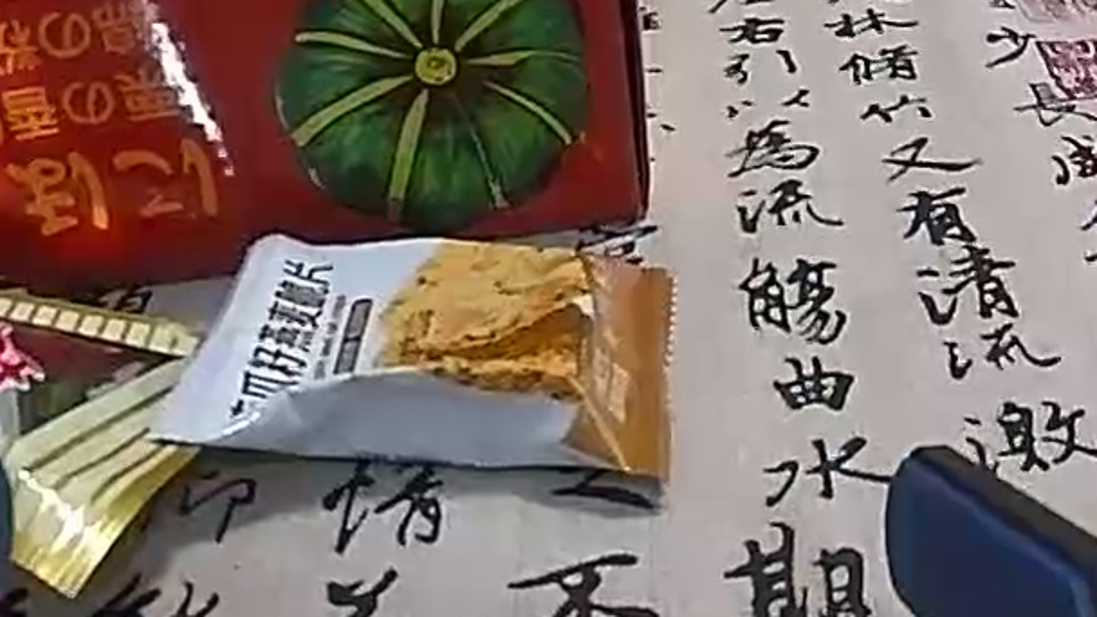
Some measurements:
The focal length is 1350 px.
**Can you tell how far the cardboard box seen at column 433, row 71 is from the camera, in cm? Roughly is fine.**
Roughly 25 cm.

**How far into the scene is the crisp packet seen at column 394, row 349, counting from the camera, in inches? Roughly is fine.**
Roughly 8 in.

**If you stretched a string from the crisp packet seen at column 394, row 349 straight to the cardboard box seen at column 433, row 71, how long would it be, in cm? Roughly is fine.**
Roughly 6 cm.

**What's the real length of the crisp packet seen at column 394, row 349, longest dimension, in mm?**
Roughly 75 mm.

